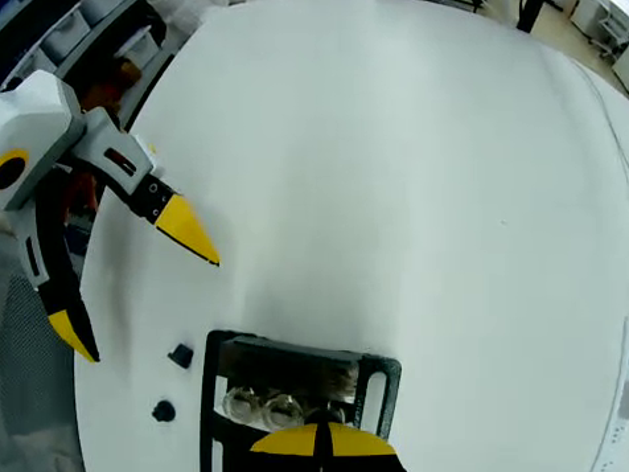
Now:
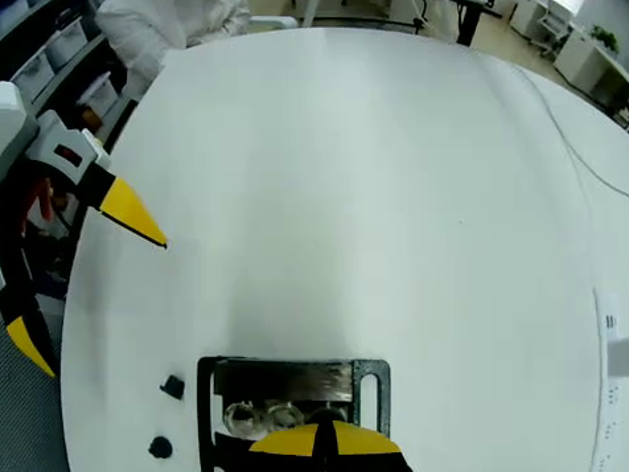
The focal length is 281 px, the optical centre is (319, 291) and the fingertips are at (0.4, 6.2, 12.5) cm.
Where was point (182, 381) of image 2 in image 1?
[191, 350]
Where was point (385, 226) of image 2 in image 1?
[421, 215]
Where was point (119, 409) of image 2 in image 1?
[128, 370]
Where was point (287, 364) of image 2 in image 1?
[295, 355]
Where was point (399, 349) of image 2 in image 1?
[415, 347]
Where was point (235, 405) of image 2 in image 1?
[236, 390]
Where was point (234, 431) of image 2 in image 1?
[233, 414]
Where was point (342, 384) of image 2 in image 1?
[347, 385]
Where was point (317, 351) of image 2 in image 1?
[332, 338]
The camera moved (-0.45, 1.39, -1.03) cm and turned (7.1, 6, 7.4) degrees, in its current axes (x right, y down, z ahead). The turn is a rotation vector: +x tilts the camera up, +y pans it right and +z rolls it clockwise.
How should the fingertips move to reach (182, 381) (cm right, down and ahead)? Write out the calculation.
Same point in image 1: (191, 350)
Lens distortion: too large to triangulate
Depth ≈ 18.1 cm
Right of the camera ≈ -10.0 cm
Down from the camera ≈ 6.6 cm
Offset = (right, down, depth) - fingertips = (-10.0, 6.6, 18.1) - (0.4, 6.2, 12.5) = (-10.4, 0.4, 5.6) cm
Between the fingers? no
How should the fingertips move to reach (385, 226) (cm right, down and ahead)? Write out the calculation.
Same point in image 1: (421, 215)
Lens distortion: too large to triangulate
Depth ≈ 21.2 cm
Right of the camera ≈ 5.2 cm
Down from the camera ≈ -5.1 cm
Offset = (right, down, depth) - fingertips = (5.2, -5.1, 21.2) - (0.4, 6.2, 12.5) = (4.8, -11.3, 8.7) cm
Between the fingers? no
